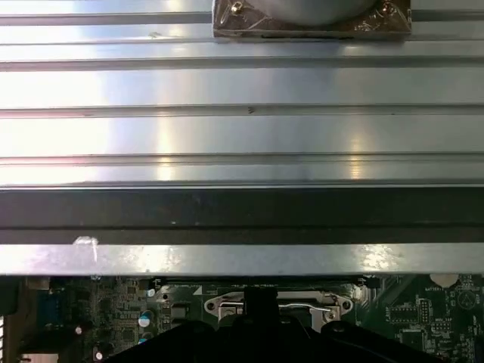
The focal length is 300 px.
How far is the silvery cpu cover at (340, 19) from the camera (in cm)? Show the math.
Physical size: about 15.9 cm
Endpoints: (213, 19), (411, 19)
Apparent size = 411 - 213 = 198 px
Depth = focal length * physical size / apparent size = 300 * 15.9 / 198 = 24.1 cm
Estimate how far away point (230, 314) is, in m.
0.205
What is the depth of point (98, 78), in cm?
24.6
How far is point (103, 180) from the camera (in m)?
0.240
